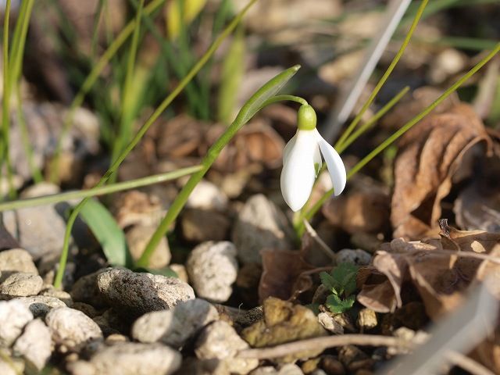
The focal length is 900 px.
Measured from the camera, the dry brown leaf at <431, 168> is 27 centimeters away.
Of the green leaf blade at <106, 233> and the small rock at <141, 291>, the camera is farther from the green leaf blade.
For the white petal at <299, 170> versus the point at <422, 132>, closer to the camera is the white petal at <299, 170>.
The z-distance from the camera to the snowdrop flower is 21 centimeters.
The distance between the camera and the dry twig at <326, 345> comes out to 20 centimeters.
